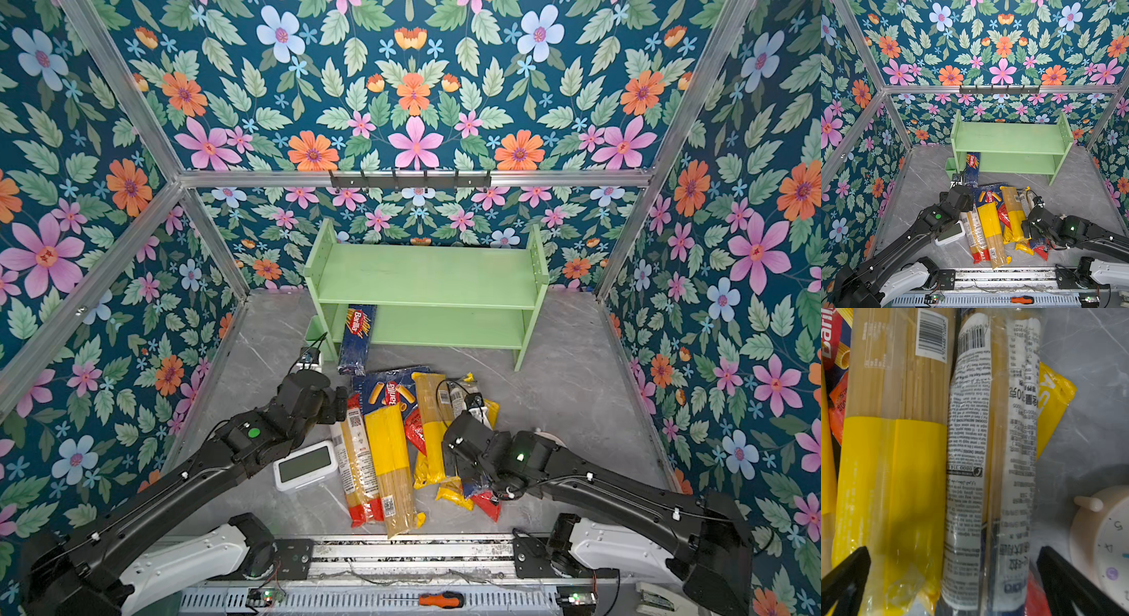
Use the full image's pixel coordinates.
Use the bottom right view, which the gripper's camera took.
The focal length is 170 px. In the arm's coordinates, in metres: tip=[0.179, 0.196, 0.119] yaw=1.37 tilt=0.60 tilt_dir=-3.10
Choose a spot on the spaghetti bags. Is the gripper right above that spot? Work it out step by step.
Spaghetti bags: at (892, 467)
Where the gripper would land: (956, 537)
Gap right in the image ≈ -0.039 m
Gap up in the image ≈ 0.046 m
Image right, in the arm's axes = (cos(yaw), sin(yaw)) = (cos(1.37), sin(1.37)) = (0.199, 0.980)
Image up, in the arm's axes = (-sin(yaw), cos(yaw)) = (-0.980, 0.199)
Move = gap right × image right + gap up × image up = -0.039 × (0.199, 0.980) + 0.046 × (-0.980, 0.199) = (-0.053, -0.029) m
Target = tip + move = (0.179, 0.196) + (-0.053, -0.029) = (0.126, 0.167) m
Length of the move = √((-0.053)² + (-0.029)²) = 0.060 m
Lined up (within 0.02 m)? 0.060 ≥ 0.02, so no
